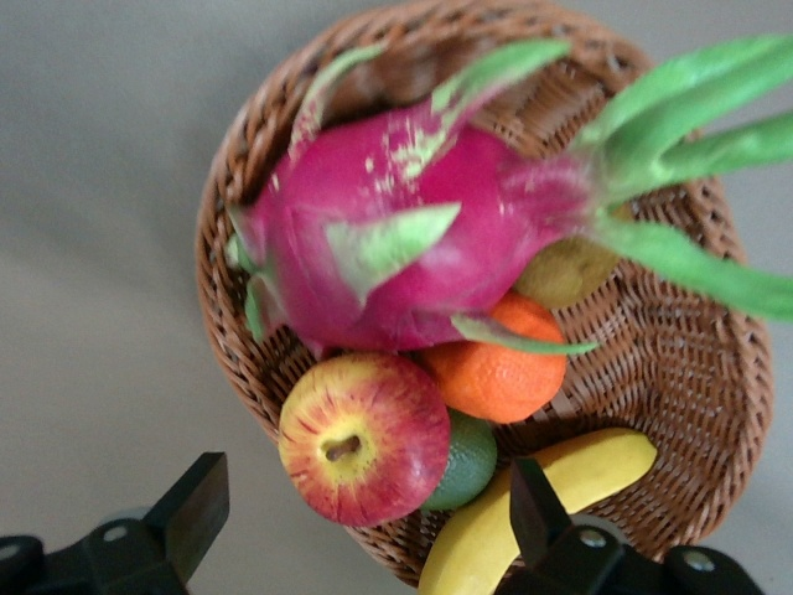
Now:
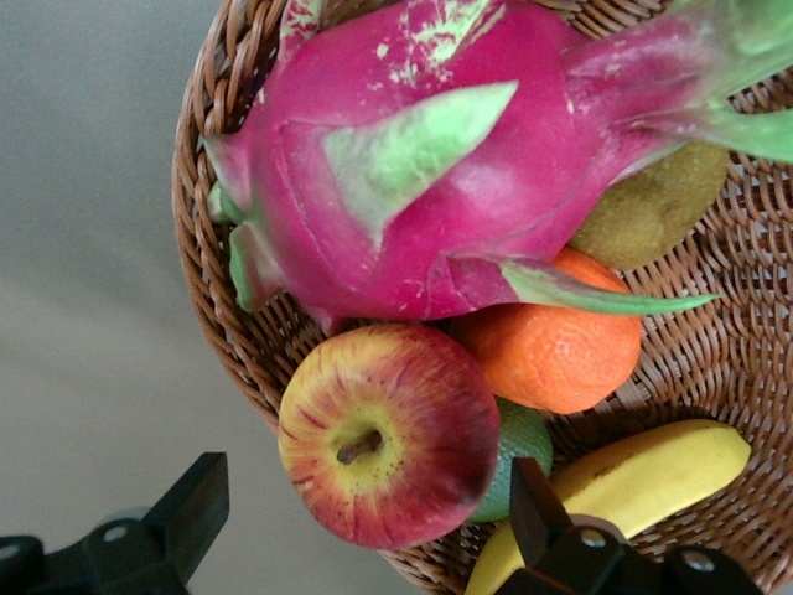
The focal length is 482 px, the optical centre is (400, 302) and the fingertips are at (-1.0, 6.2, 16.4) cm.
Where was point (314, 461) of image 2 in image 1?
[307, 459]
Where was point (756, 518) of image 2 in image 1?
[659, 508]
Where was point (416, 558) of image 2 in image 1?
[383, 541]
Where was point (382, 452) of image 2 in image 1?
[360, 452]
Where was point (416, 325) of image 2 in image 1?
[388, 355]
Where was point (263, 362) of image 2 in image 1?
[262, 378]
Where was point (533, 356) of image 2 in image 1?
[478, 378]
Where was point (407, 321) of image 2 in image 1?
[380, 351]
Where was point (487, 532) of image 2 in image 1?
[443, 521]
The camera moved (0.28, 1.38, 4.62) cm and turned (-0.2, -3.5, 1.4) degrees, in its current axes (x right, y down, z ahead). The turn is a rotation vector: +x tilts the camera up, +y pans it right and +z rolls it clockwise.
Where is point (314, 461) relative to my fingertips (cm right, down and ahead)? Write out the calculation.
Match in image 1: (307, 459)
Lens distortion: small
Corrected for the turn = (307, 459) rotated by (0.2, 3.5, -1.4) degrees = (341, 457)
Parallax in x = 341 - 314 = 27 px
Pixels from centre = 341 - 400 = -59 px
Depth = (focal length × move right - pixels from centre × move ahead) / parallax = (482 × 0.28 - (-59) × 4.62) / 27 = (134.96 - (-272.58)) / 27 = 407.54 / 27 = 15.1 cm
Right of the camera = (x - centre x) × depth / focal length = (314 - 400) × 15.1 / 482 = -2.7 cm
Down from the camera = (y - centre y) × depth / focal length = (461 - 302) × 15.1 / 482 = 5.0 cm
From the fingertips = (right, down, depth) - fingertips = (-2.7, 5.0, 15.1) - (-1.0, 6.2, 16.4) = (-1.7, -1.2, -1.3) cm
Is that point where the fingertips would close? maybe
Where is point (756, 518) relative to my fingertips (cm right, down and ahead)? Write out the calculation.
Match in image 1: (659, 508)
Lens distortion: small
Corrected for the turn = (659, 508) rotated by (0.2, 3.5, -1.4) degrees = (703, 506)
Parallax in x = 703 - 756 = -53 px
Pixels from centre = 703 - 400 = 303 px
Depth = (focal length × move right - pixels from centre × move ahead) / parallax = (482 × 0.28 - 303 × 4.62) / (-53) = (134.96 - 1399.86) / (-53) = -1264.9 / (-53) = 23.9 cm
Right of the camera ≈ 17.9 cm
Down from the camera ≈ 10.8 cm
From the fingertips = (right, down, depth) - fingertips = (17.9, 10.8, 23.9) - (-1.0, 6.2, 16.4) = (18.9, 4.6, 7.5) cm
Is that point where the fingertips would close? no
